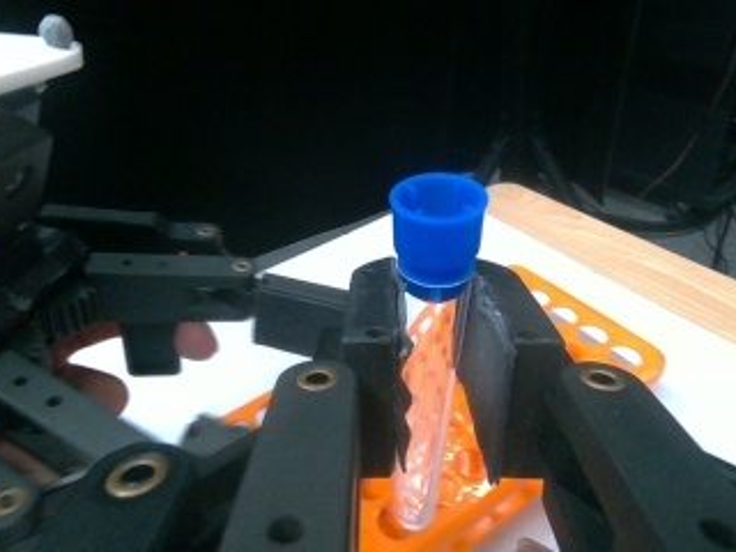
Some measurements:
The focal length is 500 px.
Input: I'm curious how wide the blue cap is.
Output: 1.3 centimetres
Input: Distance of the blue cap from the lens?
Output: 7.7 centimetres
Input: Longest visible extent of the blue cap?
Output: 2.0 centimetres
